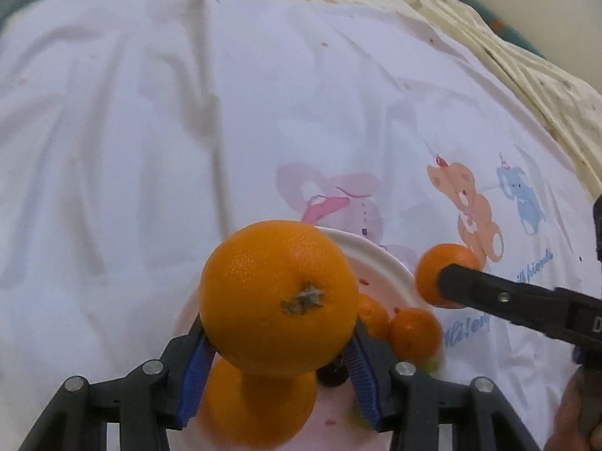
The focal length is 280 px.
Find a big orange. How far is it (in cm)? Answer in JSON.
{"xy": [277, 293], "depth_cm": 8.1}
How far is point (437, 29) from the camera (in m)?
0.560
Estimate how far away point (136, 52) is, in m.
0.245
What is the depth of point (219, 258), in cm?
9.4
